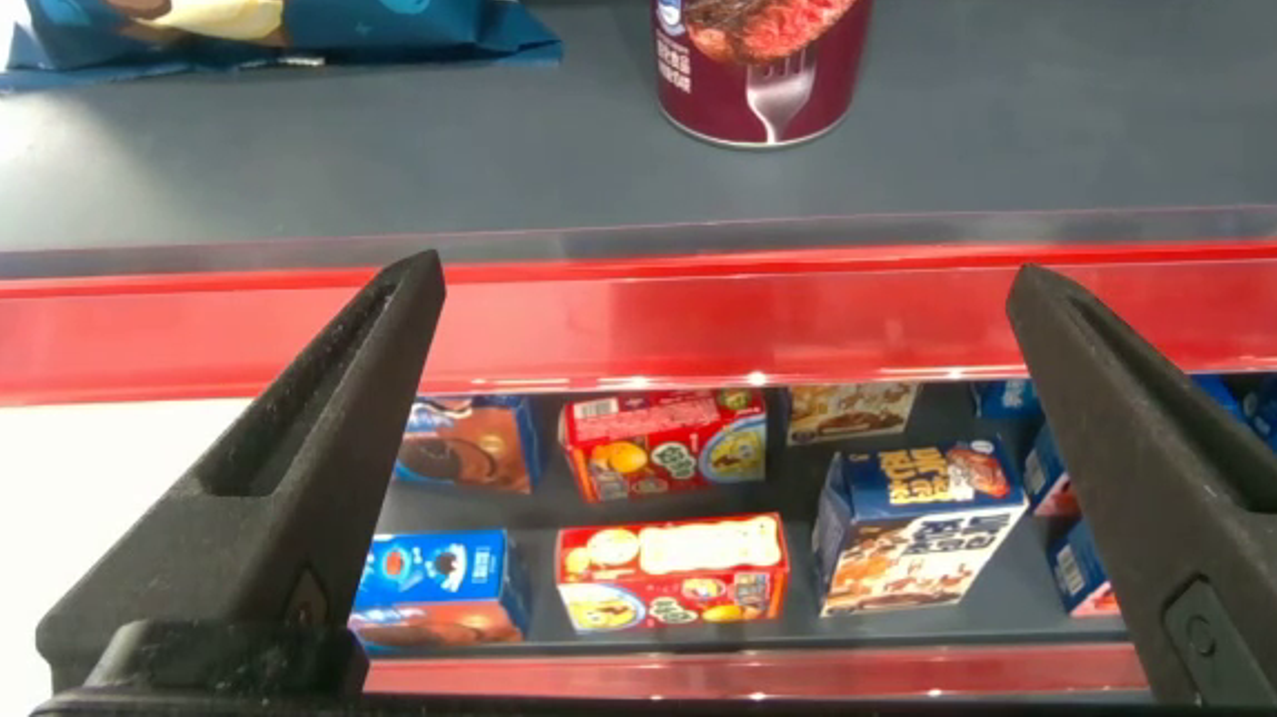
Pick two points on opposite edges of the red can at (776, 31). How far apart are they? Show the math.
True size ≈ 6.0 cm
Edges: (655, 31), (866, 31)
Size in pixels = 866 - 655 = 211 px
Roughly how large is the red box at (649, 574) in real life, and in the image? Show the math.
True size ≈ 14.4 cm
Edges: (557, 582), (788, 564)
Size in pixels = sqrt((788 - 557)^2 + (582 - 564)^2) = 232 px
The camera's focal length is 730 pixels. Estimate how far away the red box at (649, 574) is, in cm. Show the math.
Depth = focal length * true size / size in pixels = 730 * 14.4 / 232 = 45.3 cm
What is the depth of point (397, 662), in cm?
48.7
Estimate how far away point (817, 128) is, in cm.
22.2
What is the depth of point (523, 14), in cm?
26.7
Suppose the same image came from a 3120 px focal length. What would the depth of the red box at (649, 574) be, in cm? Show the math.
Depth = focal length * true size / size in pixels = 3120 * 14.4 / 232 = 193.7 cm
